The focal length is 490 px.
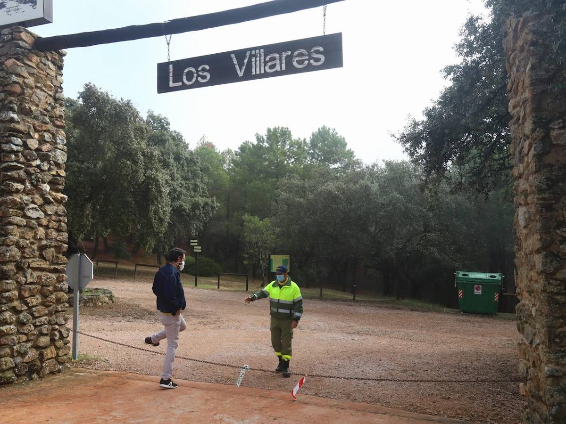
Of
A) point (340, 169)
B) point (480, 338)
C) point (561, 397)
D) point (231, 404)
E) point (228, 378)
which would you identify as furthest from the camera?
point (340, 169)

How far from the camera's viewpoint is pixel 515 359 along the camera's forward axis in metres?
8.84

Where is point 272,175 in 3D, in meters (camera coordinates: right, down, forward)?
(-0.90, -3.25, 43.12)

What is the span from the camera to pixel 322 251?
82.9 feet

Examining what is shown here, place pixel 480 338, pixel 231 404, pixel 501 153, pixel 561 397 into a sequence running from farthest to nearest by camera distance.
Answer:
1. pixel 480 338
2. pixel 501 153
3. pixel 231 404
4. pixel 561 397

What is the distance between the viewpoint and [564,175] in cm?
394

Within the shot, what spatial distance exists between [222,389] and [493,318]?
49.9 feet

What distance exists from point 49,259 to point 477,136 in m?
7.84

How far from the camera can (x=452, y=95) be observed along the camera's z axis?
385 inches

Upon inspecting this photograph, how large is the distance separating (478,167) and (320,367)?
16.4 ft

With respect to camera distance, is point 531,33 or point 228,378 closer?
point 531,33

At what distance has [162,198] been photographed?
66.4 ft

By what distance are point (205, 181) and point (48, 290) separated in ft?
93.1

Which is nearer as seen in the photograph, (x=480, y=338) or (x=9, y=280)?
(x=9, y=280)

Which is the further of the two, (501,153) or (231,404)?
(501,153)

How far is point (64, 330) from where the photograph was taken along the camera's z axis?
6.96 m

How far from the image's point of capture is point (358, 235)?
77.5ft

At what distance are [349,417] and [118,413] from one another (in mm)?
2410

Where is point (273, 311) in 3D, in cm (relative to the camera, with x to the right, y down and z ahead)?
(-14, 151, 734)

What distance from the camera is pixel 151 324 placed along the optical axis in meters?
13.1

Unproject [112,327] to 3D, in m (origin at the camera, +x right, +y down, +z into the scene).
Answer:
(-4.21, 2.86, 11.96)

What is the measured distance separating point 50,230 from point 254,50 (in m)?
3.77

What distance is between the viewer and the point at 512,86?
4789 mm
